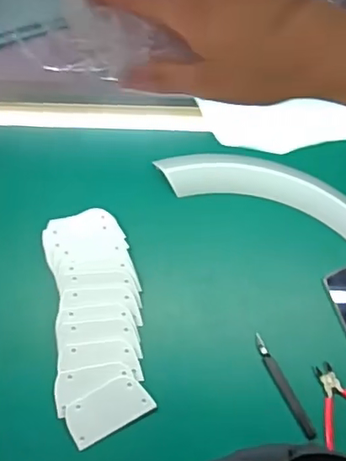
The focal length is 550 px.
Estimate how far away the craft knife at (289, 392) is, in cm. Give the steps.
Edge pixels: (255, 338), (314, 439)
Physical size across the line of sight ≈ 16.7 cm
Size in pixels = √((314 - 255)² + (439 - 338)²) = 117 px
Distance from the camera = focal length · physical size / size in pixels = 550 · 16.7 / 117 = 78.5 cm
